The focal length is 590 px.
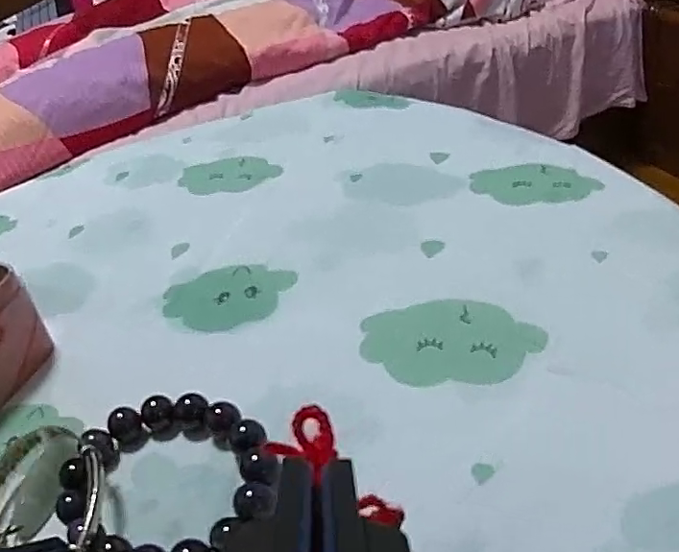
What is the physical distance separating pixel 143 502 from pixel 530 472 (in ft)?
0.424

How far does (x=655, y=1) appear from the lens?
1262mm

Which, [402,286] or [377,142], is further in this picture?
[377,142]

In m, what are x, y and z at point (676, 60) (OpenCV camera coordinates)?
(0.837, -0.552, 1.223)

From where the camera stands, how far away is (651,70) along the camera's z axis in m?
1.299

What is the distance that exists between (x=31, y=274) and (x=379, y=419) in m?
0.235

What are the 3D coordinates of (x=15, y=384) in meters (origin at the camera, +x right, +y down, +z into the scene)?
(-0.150, 0.048, 0.241)

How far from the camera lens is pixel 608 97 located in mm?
1301

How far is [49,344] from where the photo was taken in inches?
10.24

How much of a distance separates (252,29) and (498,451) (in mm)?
997

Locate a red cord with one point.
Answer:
(315, 432)

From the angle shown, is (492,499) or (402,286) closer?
(492,499)

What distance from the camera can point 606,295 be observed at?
0.720 ft

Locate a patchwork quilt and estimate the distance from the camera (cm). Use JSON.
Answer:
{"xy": [157, 67], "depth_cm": 91.1}

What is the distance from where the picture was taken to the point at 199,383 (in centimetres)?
22.6

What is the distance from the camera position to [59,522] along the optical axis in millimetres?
179

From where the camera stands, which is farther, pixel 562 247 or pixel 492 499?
pixel 562 247

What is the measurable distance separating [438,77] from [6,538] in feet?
3.456

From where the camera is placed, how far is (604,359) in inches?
7.70
